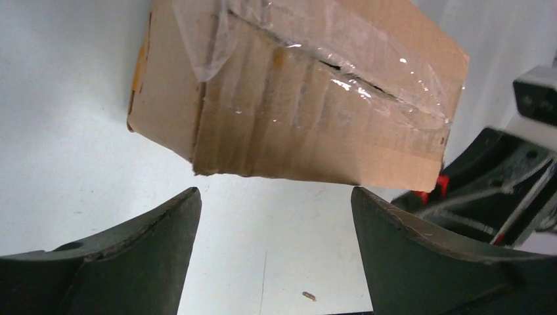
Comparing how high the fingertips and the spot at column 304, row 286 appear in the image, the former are higher.
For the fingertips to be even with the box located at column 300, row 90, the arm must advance 11mm.
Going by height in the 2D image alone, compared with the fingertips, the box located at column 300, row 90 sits higher.
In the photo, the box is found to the right of the gripper.
